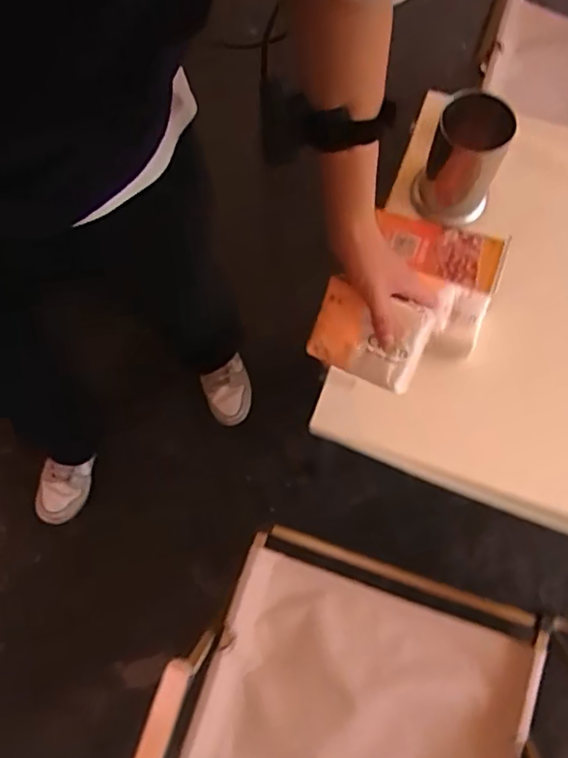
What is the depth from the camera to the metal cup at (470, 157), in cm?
82.6
